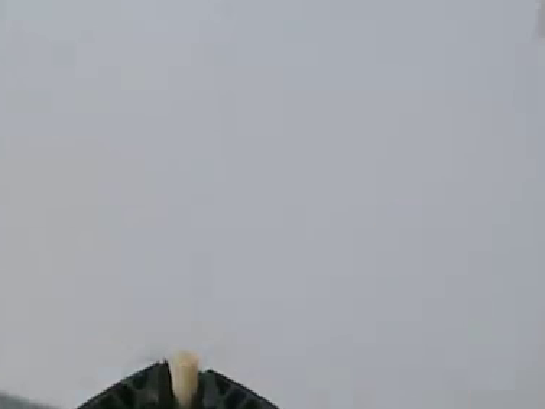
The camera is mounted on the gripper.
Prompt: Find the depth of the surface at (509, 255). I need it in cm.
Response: 35.6

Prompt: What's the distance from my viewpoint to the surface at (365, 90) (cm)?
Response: 36.0

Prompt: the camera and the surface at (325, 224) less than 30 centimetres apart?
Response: no

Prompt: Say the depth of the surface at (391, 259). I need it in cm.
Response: 38.2

